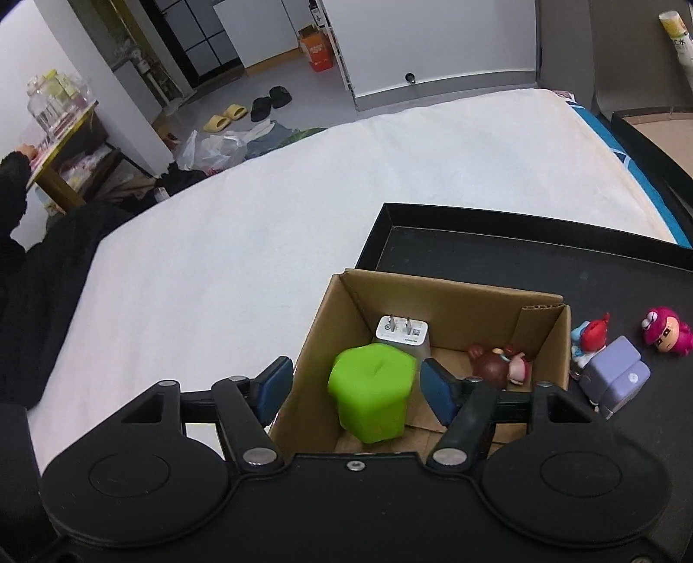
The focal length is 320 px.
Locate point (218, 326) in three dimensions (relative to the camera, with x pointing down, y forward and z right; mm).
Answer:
(45, 338, -154)

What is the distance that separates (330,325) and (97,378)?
424 millimetres

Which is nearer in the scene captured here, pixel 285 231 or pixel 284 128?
pixel 285 231

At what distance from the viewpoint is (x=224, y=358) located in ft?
1.031

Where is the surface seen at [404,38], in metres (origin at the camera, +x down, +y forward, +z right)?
(-1.007, 1.018, 0.194)

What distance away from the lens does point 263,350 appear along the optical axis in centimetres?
30.7

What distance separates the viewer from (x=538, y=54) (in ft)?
3.313

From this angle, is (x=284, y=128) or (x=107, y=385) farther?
(x=284, y=128)

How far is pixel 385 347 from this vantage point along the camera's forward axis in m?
0.209

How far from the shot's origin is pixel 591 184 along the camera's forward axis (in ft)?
0.956

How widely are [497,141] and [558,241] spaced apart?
176 mm

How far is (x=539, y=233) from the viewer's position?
274mm

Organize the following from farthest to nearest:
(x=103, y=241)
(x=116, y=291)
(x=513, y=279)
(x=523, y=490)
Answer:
(x=103, y=241)
(x=116, y=291)
(x=513, y=279)
(x=523, y=490)

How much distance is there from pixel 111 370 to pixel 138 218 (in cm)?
33.1

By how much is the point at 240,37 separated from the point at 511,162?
239.5 centimetres

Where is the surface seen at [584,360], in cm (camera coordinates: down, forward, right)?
(5.4, 19.0, 16.8)

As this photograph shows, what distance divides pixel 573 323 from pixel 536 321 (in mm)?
100

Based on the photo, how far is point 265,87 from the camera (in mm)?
1748

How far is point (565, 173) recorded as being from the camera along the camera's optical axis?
311 millimetres

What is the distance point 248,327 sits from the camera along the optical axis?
327 millimetres

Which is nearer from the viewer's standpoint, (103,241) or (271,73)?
(103,241)

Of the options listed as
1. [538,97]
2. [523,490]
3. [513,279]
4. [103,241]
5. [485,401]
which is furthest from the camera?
[103,241]

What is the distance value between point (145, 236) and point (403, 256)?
46.6 cm
